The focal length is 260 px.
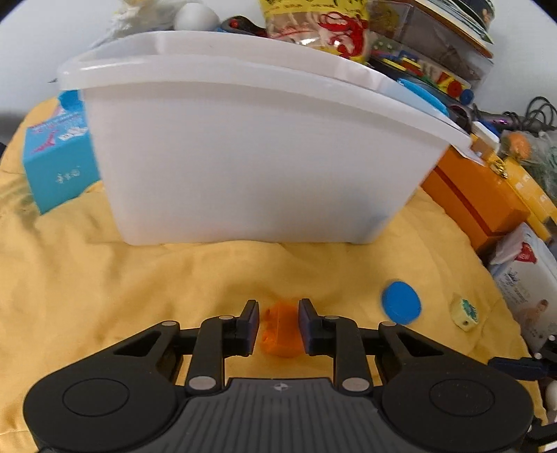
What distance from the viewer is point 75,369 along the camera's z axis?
2.11 inches

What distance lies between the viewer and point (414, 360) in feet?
0.220

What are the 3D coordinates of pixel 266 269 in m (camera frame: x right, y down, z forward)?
(-0.008, 0.014, 0.192)

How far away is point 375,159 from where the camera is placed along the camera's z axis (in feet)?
0.523

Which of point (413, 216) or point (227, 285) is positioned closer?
point (227, 285)

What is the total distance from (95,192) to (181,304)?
0.477 feet

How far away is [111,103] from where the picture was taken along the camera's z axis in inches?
3.68

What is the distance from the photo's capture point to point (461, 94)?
418 mm

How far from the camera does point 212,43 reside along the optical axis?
192 millimetres

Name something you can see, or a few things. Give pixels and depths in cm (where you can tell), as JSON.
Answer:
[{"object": "orange brick", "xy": [280, 331], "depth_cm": 15.0}, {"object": "white bin", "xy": [244, 157], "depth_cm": 14.2}, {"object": "yellow cloth", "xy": [104, 279], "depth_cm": 14.7}, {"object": "light-blue box", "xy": [59, 164]}]

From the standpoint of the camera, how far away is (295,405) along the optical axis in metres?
0.054

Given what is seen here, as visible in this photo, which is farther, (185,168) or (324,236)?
(324,236)

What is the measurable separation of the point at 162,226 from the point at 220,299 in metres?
0.066

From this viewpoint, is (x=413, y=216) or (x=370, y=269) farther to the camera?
(x=413, y=216)

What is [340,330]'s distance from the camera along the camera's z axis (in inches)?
3.66

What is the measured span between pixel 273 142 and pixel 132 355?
0.406ft

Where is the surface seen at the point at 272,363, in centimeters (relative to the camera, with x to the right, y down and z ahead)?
(-0.3, 7.0, 15.2)

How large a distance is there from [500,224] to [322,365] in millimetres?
301
